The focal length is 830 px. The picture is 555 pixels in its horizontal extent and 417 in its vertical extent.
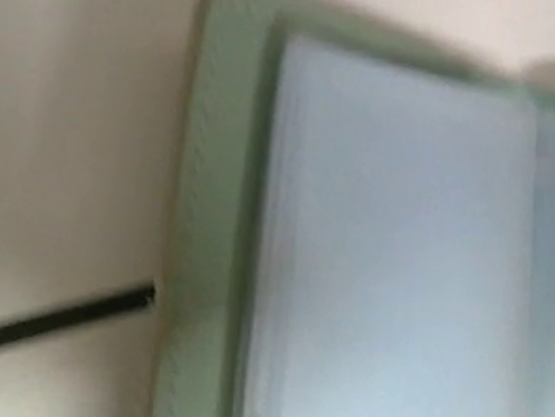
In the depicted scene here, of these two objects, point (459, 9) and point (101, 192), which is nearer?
point (101, 192)

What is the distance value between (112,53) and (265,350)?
51mm

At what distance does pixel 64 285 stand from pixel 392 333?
51 mm

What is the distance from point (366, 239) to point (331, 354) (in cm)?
1.9

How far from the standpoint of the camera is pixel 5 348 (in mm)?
129

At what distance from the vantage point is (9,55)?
128mm

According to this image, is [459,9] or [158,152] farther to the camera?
[459,9]

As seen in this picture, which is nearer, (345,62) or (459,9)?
(345,62)

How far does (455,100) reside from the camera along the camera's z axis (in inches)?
5.47

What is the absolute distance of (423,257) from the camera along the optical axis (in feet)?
0.452

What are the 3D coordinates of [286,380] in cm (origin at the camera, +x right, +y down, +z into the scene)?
(0.2, 2.6, 13.0)

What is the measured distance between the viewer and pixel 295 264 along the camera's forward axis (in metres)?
0.129

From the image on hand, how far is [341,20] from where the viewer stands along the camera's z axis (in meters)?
0.149

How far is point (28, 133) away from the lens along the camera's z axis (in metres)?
0.129

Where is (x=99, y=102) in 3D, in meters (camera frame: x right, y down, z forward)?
(-0.027, -0.016, 0.133)

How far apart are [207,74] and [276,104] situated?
16 mm

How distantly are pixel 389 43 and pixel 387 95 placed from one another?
2.5 cm

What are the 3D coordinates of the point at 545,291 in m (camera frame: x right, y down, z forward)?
(0.051, 0.016, 0.155)

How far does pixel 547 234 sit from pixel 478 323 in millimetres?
24

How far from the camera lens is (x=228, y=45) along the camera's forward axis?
0.460 ft

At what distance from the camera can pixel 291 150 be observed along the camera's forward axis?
0.126 metres
